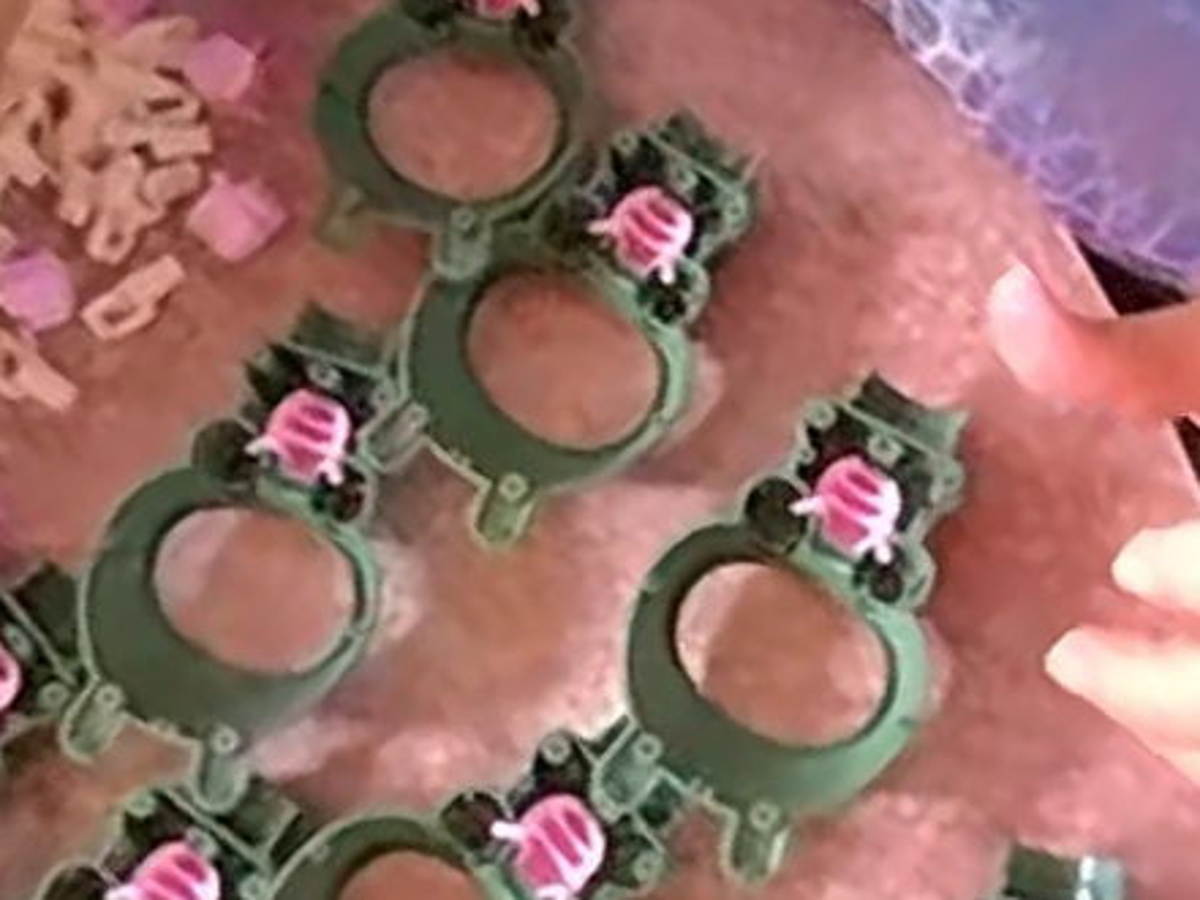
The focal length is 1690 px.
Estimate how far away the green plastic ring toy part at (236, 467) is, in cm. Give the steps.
Endpoints: (391, 375), (97, 691)
Actual size ~ 9.1 cm
Size in pixels = sqrt((391 - 97)**2 + (691 - 375)**2) = 432 px
Depth = focal length * actual size / size in pixels = 1690 * 9.1 / 432 = 35.6 cm
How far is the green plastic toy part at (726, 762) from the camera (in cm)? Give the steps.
Endpoints: (637, 734), (960, 428)
Actual size ~ 9.2 cm
Size in pixels = sqrt((960 - 637)**2 + (734 - 428)**2) = 445 px
Depth = focal length * actual size / size in pixels = 1690 * 9.2 / 445 = 34.9 cm
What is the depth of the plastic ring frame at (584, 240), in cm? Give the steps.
Endpoints: (415, 428), (756, 192)
Actual size ~ 9.0 cm
Size in pixels = sqrt((756 - 415)**2 + (428 - 192)**2) = 415 px
Depth = focal length * actual size / size in pixels = 1690 * 9.0 / 415 = 36.7 cm
